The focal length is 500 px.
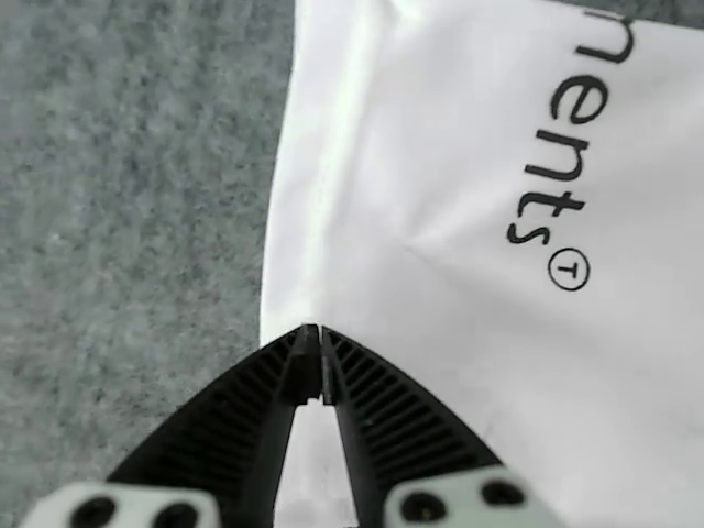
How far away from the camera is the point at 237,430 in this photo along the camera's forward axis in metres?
0.09

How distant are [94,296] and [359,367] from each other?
0.08 metres

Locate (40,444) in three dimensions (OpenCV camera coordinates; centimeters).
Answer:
(-8.9, 5.5, 14.9)

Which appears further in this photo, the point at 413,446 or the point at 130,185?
the point at 130,185

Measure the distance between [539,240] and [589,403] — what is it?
0.162 feet

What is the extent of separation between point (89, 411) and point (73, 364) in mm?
16

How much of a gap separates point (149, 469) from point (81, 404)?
0.252 ft

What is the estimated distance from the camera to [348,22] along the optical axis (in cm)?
11.7

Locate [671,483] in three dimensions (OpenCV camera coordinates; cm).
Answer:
(9.4, 6.4, 14.2)

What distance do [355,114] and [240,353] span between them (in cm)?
7.3

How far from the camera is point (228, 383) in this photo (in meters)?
0.10

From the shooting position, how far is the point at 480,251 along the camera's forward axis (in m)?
0.13

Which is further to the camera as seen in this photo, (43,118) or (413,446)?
(43,118)

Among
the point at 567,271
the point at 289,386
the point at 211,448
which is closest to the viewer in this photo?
the point at 211,448

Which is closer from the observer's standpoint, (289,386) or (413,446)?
(413,446)

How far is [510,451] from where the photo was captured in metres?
0.14

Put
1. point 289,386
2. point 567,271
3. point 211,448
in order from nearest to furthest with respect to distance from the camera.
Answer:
point 211,448 → point 289,386 → point 567,271

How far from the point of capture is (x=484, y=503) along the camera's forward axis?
0.07 metres

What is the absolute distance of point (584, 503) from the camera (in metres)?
0.14

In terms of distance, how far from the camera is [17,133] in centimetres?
12.2

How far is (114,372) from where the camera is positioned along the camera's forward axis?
0.14 m

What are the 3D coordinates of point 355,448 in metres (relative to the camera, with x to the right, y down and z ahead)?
(0.003, 0.034, 0.091)
